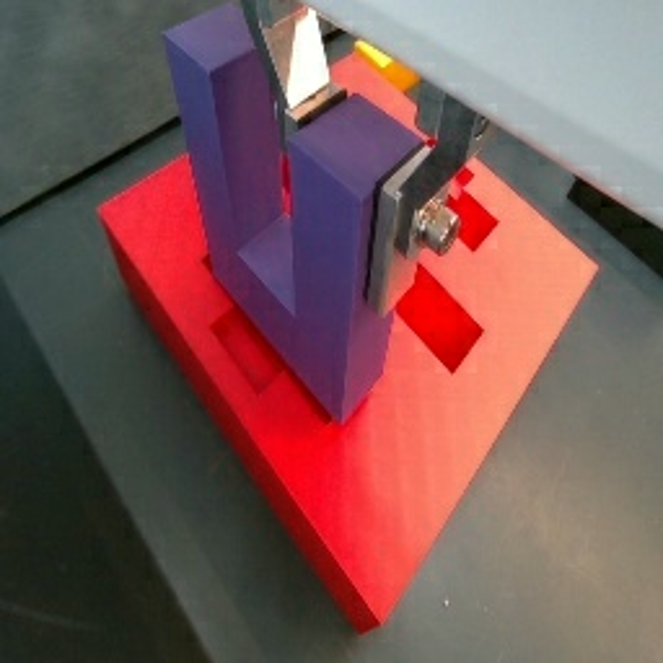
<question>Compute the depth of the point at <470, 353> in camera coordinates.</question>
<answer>Somewhere near 229 mm.</answer>
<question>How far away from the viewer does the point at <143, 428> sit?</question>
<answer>242 mm.</answer>
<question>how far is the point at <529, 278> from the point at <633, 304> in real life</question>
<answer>Around 147 mm.</answer>
